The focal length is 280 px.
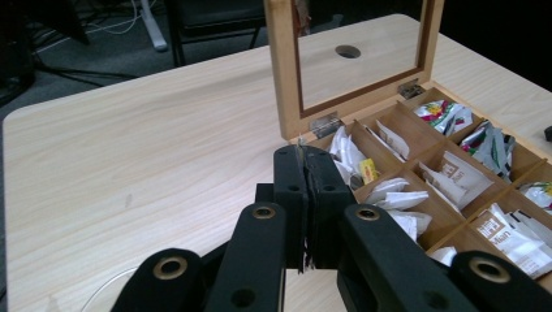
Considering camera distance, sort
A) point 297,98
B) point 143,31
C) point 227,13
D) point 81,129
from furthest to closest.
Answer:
point 143,31
point 227,13
point 81,129
point 297,98

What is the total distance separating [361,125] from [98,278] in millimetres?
298

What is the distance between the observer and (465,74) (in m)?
0.519

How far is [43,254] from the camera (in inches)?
10.64

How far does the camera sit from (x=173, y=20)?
108.8 cm

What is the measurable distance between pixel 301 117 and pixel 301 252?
211mm

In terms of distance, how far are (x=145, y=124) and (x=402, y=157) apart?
33.6 centimetres

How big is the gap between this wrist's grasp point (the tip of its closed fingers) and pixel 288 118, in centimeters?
16.8

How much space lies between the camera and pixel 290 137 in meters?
0.285

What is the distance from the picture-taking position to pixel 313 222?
83 millimetres

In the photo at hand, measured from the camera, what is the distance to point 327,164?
0.320 ft

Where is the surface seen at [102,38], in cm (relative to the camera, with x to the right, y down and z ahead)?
(-105.7, -71.8, 170.4)

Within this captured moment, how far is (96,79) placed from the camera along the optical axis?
4.742 feet

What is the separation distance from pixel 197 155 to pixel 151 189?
6.8 cm

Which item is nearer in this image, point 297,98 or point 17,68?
point 297,98

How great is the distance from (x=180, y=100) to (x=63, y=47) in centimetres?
169.4

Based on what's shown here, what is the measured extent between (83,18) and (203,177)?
6.965 ft

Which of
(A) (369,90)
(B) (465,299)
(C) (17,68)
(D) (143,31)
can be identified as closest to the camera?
(B) (465,299)

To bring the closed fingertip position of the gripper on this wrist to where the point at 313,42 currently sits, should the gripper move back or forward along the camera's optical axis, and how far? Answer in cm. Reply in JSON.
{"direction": "forward", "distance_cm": 15.3}

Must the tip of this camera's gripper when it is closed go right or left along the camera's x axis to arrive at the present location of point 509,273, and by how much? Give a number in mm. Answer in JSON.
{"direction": "right", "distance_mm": 36}

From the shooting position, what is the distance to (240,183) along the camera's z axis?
334 mm

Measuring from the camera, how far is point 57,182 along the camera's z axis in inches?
12.61

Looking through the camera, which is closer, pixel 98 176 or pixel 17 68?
pixel 98 176

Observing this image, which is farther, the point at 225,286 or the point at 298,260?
the point at 298,260

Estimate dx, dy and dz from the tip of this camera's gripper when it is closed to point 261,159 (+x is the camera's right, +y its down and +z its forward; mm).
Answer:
(-29, -4, 246)

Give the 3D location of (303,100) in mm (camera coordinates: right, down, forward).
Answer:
(27, -55, 279)

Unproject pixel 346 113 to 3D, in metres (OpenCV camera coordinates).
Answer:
(0.078, -0.047, 0.313)
